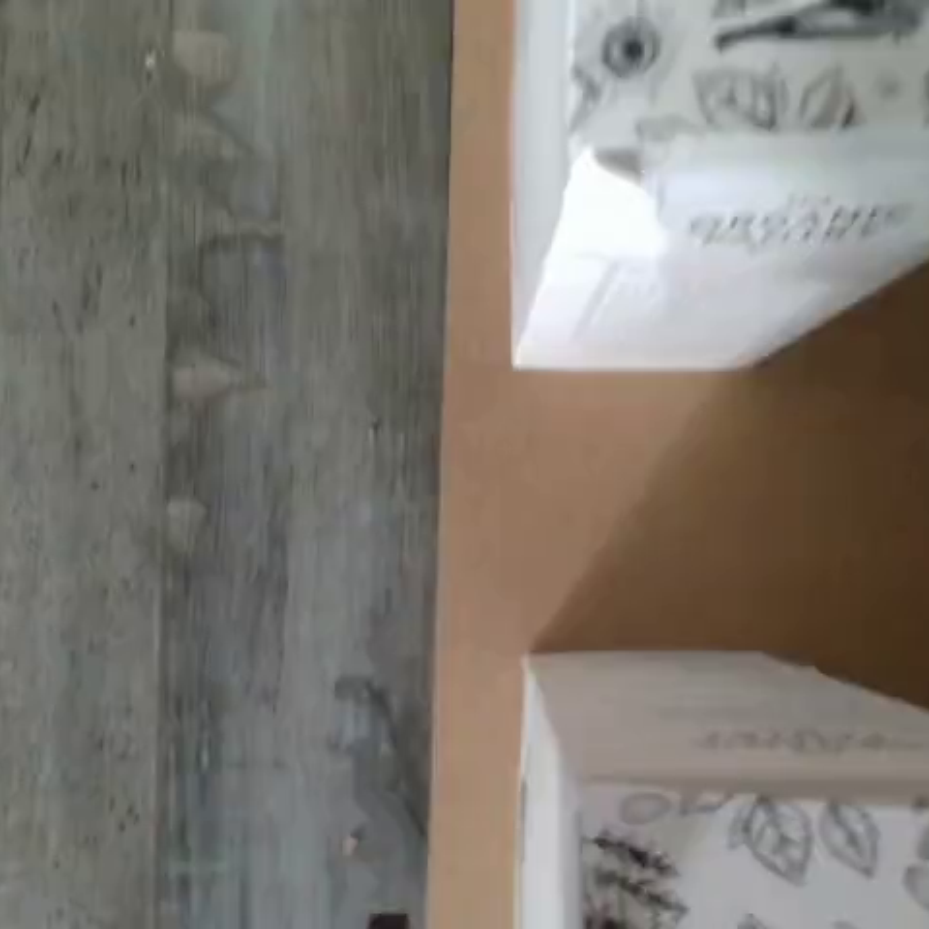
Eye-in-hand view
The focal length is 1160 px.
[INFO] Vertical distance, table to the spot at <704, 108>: 18.5 cm
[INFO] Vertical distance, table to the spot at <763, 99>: 18.6 cm
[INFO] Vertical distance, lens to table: 32.1 cm
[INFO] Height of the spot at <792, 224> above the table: 16.3 cm
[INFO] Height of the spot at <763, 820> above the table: 18.7 cm
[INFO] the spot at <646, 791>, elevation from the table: 18.5 cm
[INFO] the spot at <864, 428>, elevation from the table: 0.0 cm
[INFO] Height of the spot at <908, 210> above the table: 16.6 cm
